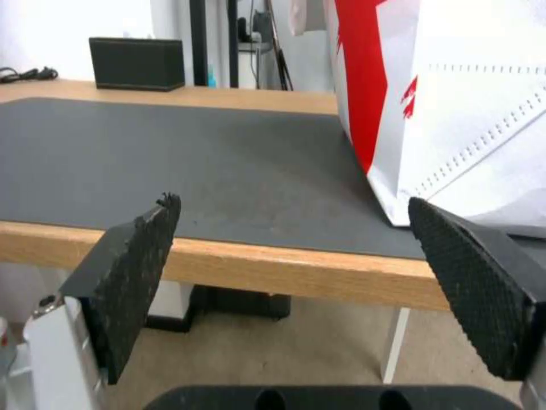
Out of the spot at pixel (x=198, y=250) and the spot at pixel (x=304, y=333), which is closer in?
The spot at pixel (x=198, y=250).
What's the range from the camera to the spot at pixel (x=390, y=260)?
22.0 cm.
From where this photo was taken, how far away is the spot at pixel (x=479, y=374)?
103.0 cm.
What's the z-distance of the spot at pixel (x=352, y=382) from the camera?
102.0 cm.
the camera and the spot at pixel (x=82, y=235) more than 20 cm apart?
Yes.
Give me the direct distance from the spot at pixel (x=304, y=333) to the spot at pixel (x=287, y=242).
102.0 cm.
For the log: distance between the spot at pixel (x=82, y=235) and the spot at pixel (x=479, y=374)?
131.0 cm.
